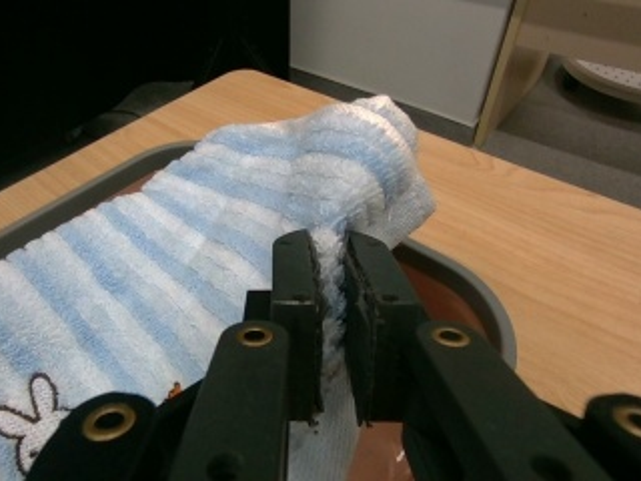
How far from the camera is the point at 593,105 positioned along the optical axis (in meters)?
1.56

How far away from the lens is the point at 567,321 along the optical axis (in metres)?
0.26

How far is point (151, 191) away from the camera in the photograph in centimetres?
17.3

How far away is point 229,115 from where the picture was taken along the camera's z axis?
0.41 meters

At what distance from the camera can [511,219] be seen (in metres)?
0.32

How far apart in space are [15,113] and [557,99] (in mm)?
1742

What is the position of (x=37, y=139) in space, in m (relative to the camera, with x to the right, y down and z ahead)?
(-0.832, -0.298, 1.212)

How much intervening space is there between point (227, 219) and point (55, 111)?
1340 millimetres

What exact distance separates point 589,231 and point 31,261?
0.33 meters

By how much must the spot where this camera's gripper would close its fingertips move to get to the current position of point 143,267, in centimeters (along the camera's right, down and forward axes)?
(-6.1, 0.3, 3.3)

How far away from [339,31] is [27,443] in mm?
1474

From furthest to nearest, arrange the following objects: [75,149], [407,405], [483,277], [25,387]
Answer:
[75,149] > [483,277] > [25,387] > [407,405]

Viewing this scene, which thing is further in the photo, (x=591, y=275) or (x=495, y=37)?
(x=495, y=37)

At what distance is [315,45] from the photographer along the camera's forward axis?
4.782 ft

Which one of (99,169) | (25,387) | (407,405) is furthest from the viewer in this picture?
(99,169)

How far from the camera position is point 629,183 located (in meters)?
1.27

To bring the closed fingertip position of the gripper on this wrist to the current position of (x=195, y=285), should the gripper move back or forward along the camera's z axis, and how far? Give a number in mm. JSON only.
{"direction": "forward", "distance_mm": 21}

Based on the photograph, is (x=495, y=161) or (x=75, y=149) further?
(x=75, y=149)

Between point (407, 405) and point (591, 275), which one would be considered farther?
point (591, 275)

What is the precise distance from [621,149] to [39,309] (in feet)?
5.34

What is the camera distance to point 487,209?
1.068 ft

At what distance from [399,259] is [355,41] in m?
1.36

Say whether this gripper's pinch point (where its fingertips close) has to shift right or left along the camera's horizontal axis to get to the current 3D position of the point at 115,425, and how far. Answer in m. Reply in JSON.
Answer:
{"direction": "left", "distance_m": 0.027}

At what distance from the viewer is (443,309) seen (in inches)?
6.93

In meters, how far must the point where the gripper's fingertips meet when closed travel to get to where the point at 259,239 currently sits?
0.03

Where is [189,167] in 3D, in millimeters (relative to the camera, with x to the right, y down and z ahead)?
(-55, -31, 178)

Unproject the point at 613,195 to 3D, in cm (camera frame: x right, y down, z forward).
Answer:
(79.0, -12.2, 123.3)
